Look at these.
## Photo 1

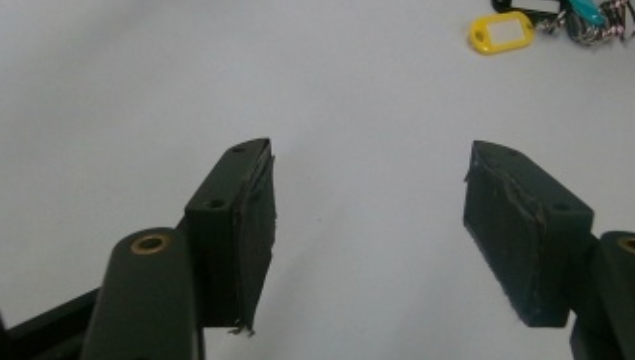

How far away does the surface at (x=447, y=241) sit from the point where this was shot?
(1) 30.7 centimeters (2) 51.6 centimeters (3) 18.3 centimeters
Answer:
3
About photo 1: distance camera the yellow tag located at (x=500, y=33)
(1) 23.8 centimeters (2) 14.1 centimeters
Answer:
1
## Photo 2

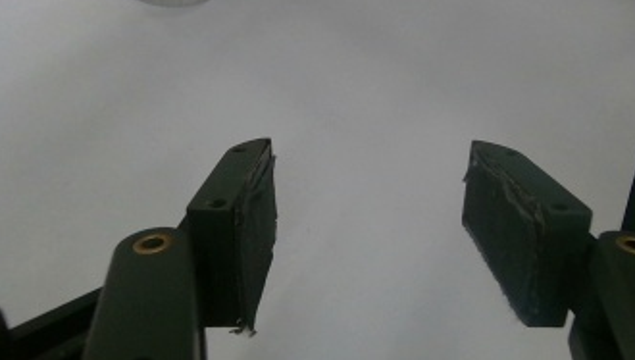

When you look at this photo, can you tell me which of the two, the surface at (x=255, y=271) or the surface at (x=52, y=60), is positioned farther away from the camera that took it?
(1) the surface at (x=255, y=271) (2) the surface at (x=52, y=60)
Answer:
2
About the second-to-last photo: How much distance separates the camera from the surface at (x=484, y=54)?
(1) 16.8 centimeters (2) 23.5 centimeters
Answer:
2
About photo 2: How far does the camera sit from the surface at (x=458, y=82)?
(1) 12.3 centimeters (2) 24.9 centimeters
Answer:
2
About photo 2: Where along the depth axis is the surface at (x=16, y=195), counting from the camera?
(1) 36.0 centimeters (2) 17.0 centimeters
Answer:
2
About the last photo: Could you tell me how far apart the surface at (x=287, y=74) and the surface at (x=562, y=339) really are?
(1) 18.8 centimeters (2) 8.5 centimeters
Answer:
1
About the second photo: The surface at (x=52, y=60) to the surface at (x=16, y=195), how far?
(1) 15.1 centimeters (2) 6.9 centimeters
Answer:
2
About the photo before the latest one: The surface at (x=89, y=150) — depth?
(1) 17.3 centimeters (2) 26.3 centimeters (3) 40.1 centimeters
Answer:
1
